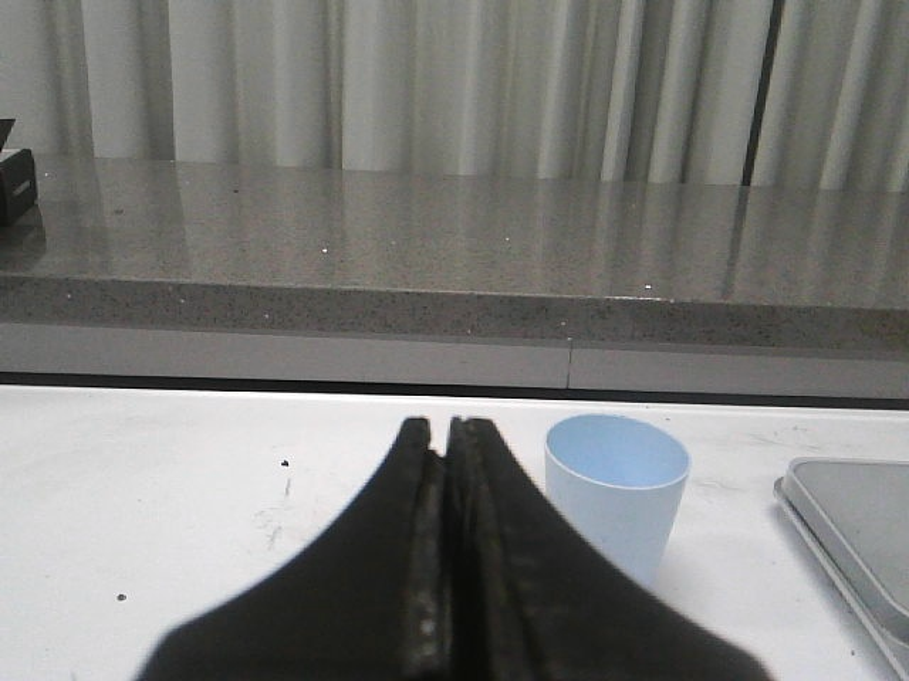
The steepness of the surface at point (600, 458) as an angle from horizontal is 79 degrees.
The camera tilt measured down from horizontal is 22 degrees.
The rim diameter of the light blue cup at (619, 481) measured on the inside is 72 mm.
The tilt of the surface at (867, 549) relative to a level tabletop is 3 degrees.
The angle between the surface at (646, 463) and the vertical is 9 degrees.
